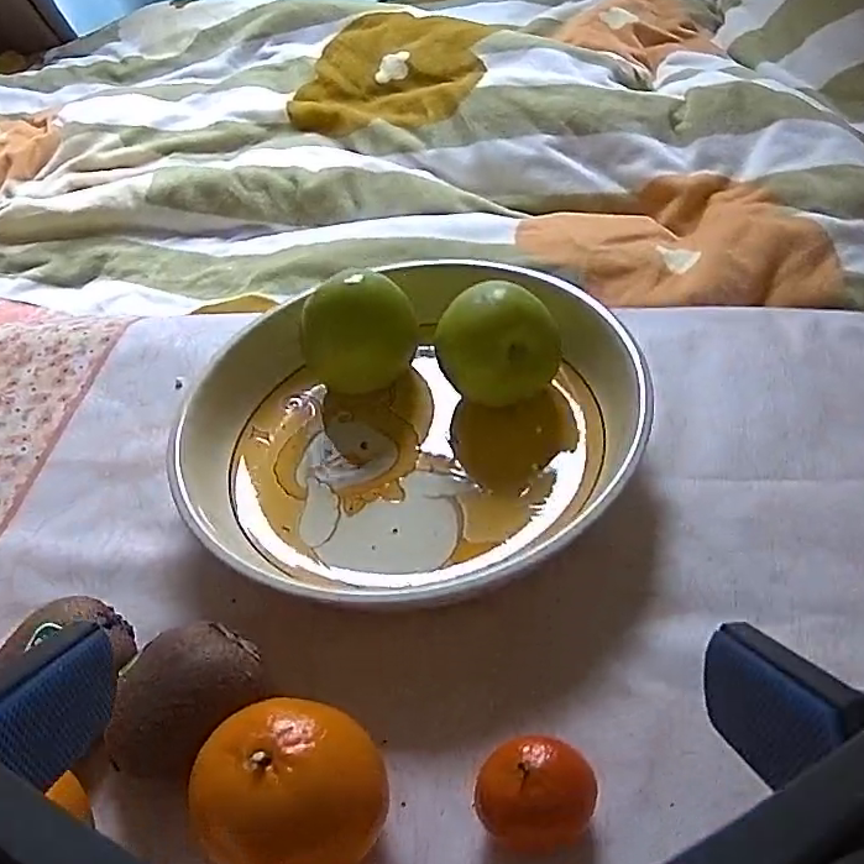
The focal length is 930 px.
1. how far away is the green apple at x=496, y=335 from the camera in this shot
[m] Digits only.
0.38
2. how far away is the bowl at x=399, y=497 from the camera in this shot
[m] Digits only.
0.38
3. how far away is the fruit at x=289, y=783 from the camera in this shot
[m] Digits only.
0.25
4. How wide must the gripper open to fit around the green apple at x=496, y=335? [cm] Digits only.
5
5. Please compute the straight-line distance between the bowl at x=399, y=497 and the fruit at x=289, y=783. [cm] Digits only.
15
